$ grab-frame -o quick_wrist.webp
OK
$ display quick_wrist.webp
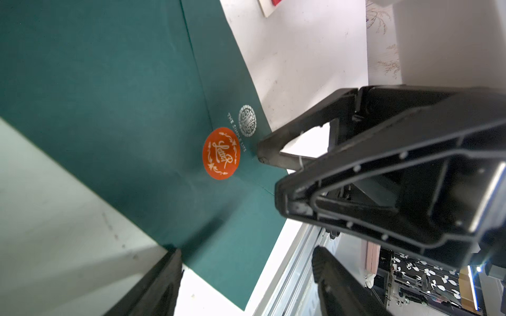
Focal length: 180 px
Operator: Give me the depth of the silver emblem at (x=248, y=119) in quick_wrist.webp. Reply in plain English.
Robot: Maybe 13.0 cm.
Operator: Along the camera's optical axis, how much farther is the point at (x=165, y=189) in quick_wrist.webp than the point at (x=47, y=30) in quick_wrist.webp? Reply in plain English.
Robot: About 3.2 cm.
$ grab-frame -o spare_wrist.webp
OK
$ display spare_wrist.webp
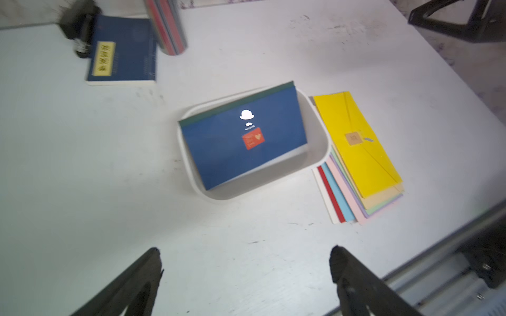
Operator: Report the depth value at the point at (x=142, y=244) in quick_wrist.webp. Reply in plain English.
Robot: It's roughly 8.3 cm from the lens.
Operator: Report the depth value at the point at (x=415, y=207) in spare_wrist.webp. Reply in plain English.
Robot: 35.6 cm from the camera.
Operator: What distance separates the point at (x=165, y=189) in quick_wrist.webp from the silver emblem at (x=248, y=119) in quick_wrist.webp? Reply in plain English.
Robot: They're about 7.0 cm apart.
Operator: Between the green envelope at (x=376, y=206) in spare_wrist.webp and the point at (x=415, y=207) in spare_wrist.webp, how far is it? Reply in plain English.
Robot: The distance is about 8.7 cm.
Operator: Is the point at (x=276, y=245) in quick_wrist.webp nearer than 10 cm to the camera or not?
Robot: no
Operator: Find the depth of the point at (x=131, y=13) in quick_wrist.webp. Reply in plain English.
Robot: I'd estimate 7.3 cm.
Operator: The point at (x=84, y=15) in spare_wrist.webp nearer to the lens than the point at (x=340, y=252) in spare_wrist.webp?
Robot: no
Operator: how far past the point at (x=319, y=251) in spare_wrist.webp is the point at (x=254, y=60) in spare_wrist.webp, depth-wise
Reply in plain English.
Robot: Just about 13.3 cm.
